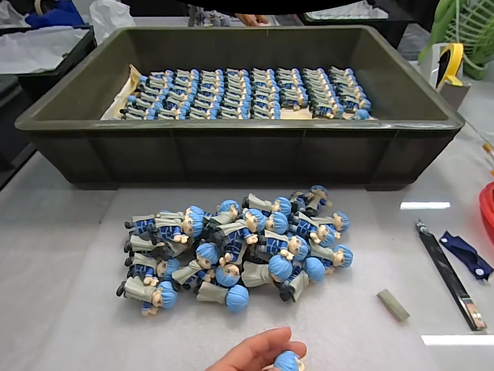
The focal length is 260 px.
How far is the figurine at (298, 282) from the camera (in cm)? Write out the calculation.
Edge pixels: (279, 296), (322, 262)
True size across the line of sight ≈ 6.5 cm
Size in pixels = √((322 - 279)² + (296 - 262)²) = 55 px
Distance from the camera = focal length · true size / size in pixels = 260 · 6.5 / 55 = 30.7 cm
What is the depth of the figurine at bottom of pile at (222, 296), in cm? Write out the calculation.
Edge pixels: (200, 285), (248, 303)
True size across the line of sight ≈ 5.9 cm
Size in pixels = √((248 - 200)² + (303 - 285)²) = 51 px
Distance from the camera = focal length · true size / size in pixels = 260 · 5.9 / 51 = 30.1 cm
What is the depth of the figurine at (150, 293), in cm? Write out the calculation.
Edge pixels: (116, 292), (175, 301)
True size across the line of sight ≈ 6.9 cm
Size in pixels = √((175 - 116)² + (301 - 292)²) = 60 px
Distance from the camera = focal length · true size / size in pixels = 260 · 6.9 / 60 = 29.9 cm
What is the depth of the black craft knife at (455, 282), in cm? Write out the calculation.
Edge pixels: (419, 219), (480, 330)
True size across the line of sight ≈ 16.2 cm
Size in pixels = √((480 - 419)² + (330 - 219)²) = 127 px
Distance from the camera = focal length · true size / size in pixels = 260 · 16.2 / 127 = 33.2 cm
